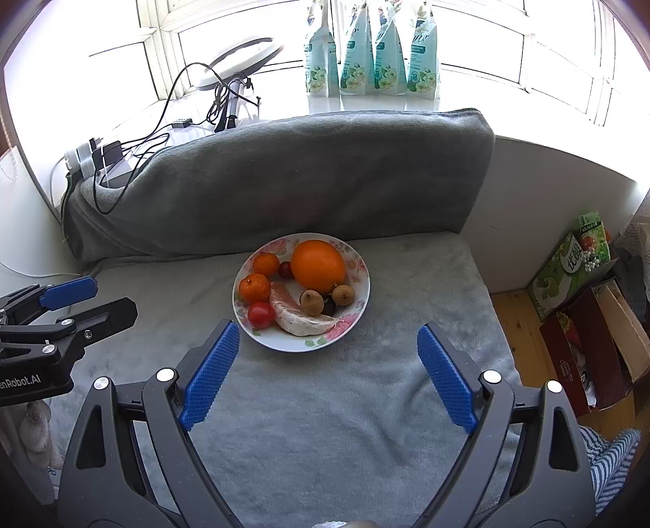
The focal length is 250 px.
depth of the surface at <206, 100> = 0.53 m
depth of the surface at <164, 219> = 0.32 m
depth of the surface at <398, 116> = 0.26 m
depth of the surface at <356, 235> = 0.39 m
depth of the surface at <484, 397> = 0.06 m
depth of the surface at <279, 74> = 0.65 m
